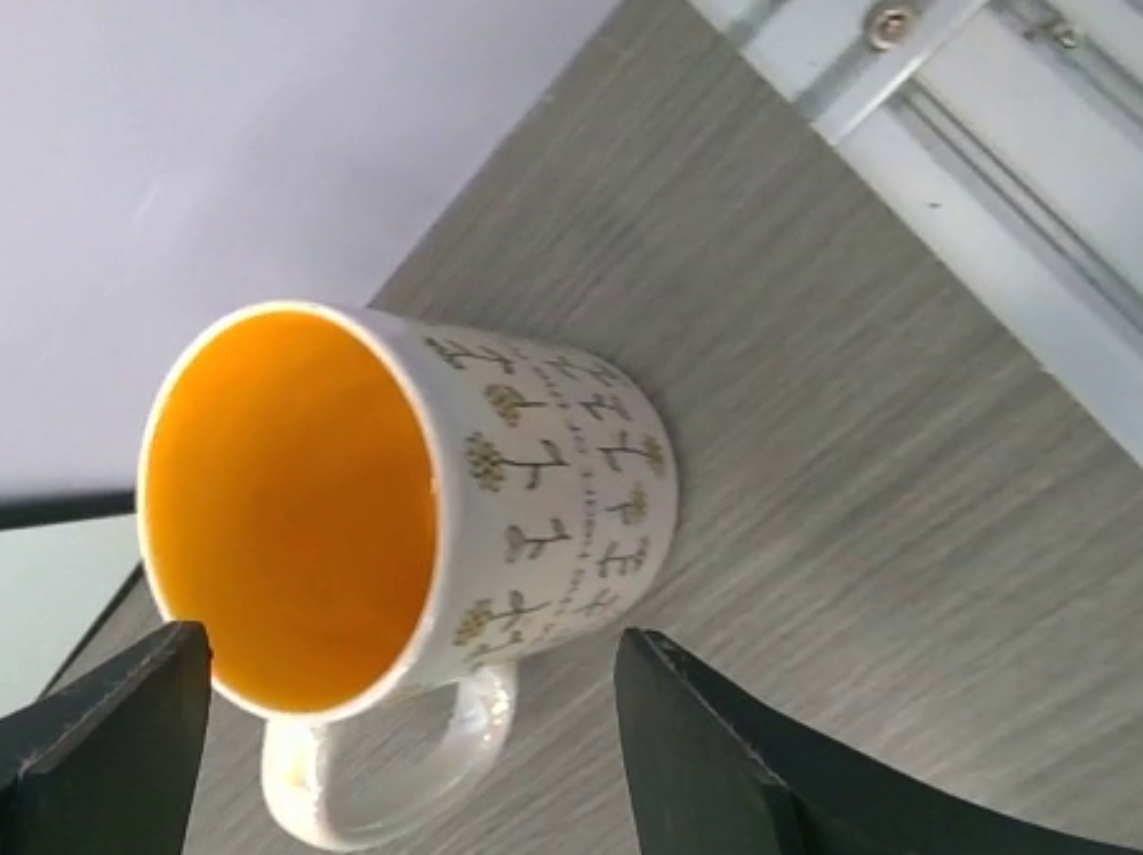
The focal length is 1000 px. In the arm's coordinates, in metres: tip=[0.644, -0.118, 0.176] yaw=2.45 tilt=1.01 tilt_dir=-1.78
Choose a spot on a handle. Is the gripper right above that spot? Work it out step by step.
Handle: pixel (301, 751)
Going straight down, the gripper lands at: (745, 586)
Gap right in the picture: about -0.058 m
Gap up in the picture: about -0.032 m
Picture right, in the arm's axes = (cos(yaw), sin(yaw)) = (cos(2.45), sin(2.45)) = (-0.770, 0.638)
Picture up, in the arm's axes = (-sin(yaw), cos(yaw)) = (-0.638, -0.770)
Move = gap right * picture right + gap up * picture up = -0.058 * (-0.770, 0.638) + (-0.032) * (-0.638, -0.770) = (0.065, -0.012) m
Goal = tip + move = (0.644, -0.118) + (0.065, -0.012) = (0.709, -0.130) m
Distance to move = sqrt(0.065^2 + (-0.012)^2) = 0.066 m
Lined up (within 0.02 m)? 0.066 >= 0.02, so no
